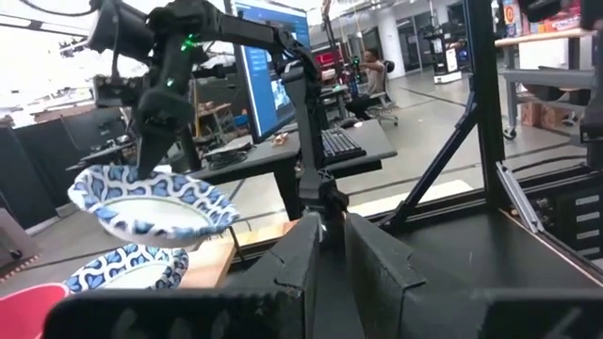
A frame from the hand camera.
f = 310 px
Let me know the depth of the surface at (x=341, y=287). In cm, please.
approx. 56.0 cm
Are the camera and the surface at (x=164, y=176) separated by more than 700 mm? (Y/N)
N
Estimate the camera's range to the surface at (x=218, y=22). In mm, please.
approx. 457 mm
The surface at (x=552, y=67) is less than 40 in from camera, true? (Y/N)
N
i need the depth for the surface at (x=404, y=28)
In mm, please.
approx. 4713 mm
